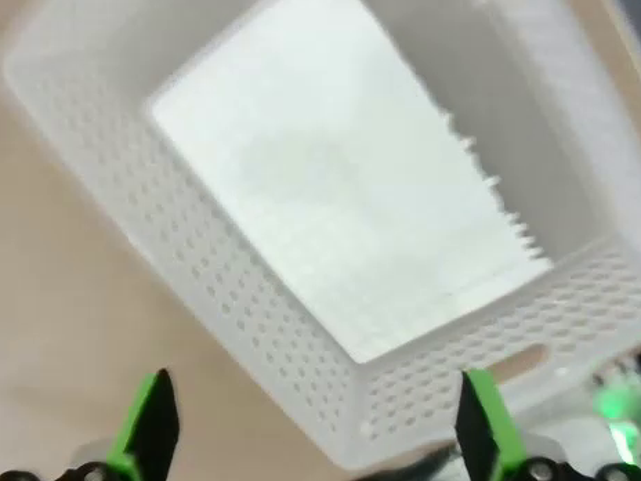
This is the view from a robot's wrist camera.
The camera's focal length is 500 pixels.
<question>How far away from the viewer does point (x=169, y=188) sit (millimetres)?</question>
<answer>259</answer>
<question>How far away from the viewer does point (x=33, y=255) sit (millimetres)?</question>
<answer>333</answer>
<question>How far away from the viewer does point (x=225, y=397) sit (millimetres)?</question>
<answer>363</answer>
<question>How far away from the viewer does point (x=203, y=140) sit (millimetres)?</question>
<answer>274</answer>
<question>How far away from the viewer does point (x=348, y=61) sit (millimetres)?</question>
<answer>245</answer>
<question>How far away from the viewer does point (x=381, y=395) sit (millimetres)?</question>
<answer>300</answer>
